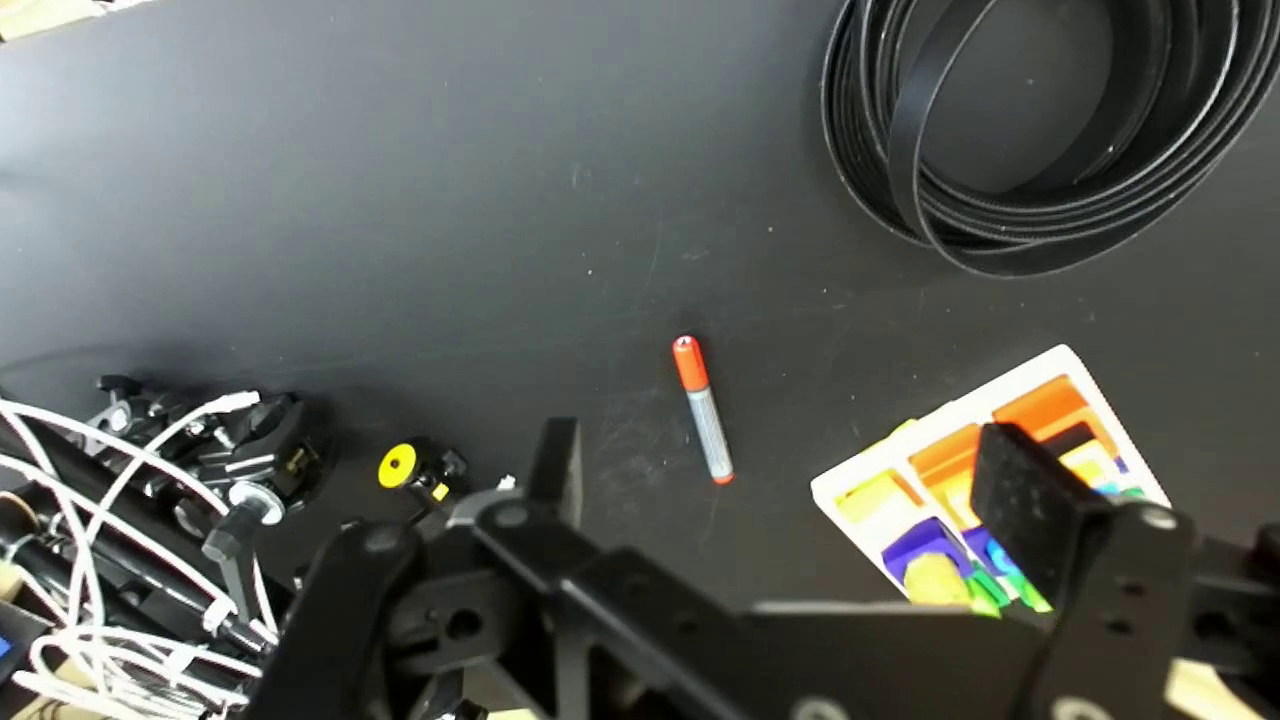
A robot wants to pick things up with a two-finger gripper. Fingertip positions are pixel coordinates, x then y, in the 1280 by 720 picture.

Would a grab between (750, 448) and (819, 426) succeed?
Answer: No

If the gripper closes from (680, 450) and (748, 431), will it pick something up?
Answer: Yes

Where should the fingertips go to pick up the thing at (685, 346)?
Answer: [[681, 414], [729, 403]]

